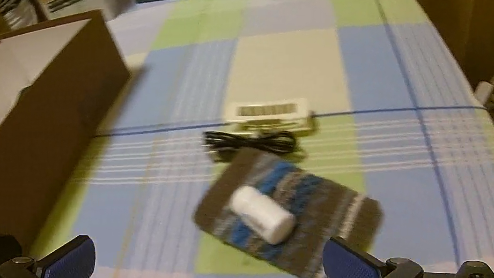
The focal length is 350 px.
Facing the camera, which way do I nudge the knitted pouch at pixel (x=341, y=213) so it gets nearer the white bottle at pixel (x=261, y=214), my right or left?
right

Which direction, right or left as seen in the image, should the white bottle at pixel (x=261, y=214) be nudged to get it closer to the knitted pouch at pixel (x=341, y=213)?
right

